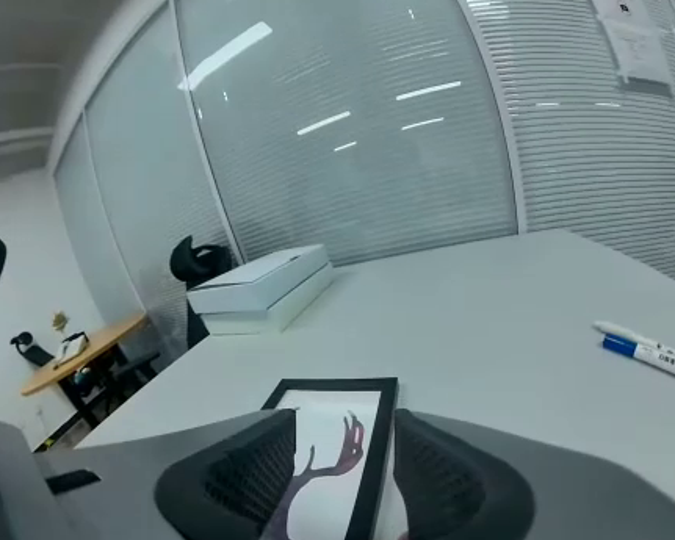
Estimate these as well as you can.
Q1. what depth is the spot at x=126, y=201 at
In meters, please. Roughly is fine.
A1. 1.18 meters, roughly.

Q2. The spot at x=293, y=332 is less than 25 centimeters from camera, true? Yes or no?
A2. no

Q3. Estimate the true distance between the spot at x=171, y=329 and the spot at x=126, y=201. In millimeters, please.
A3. About 901 millimeters.

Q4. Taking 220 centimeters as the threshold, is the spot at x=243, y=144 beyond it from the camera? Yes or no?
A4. no

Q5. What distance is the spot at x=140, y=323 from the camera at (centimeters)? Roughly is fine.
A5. 123 centimeters.

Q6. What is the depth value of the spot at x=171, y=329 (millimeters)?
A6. I'd say 1426 millimeters.

